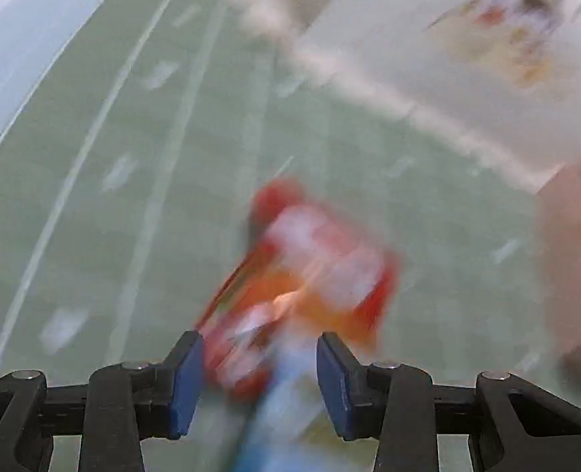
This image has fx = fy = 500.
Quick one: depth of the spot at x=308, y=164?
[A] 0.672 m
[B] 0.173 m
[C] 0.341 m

[C]

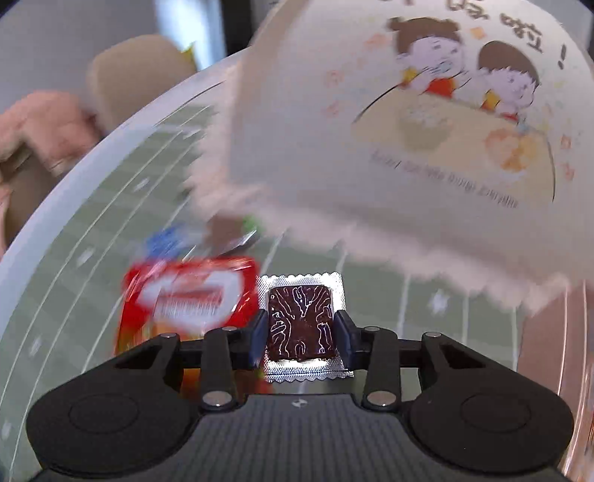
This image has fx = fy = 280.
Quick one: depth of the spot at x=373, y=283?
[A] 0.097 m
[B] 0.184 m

[B]

